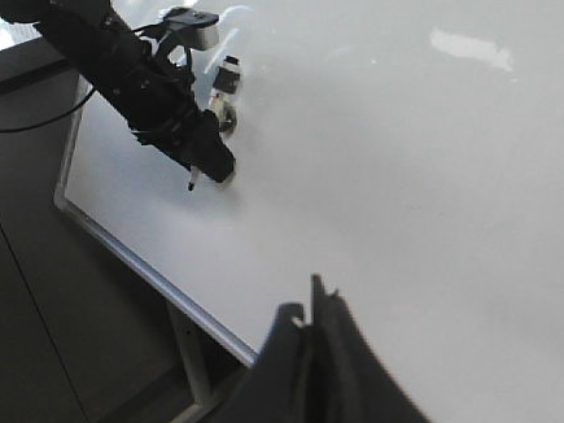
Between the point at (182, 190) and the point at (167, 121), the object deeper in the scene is the point at (182, 190).
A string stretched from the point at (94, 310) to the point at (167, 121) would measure 69 centimeters.
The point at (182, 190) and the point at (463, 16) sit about 35 centimeters from each other.
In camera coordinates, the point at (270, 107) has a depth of 59 centimeters.
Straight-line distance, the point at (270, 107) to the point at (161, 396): 91 centimeters.
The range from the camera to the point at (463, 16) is 45 centimeters.
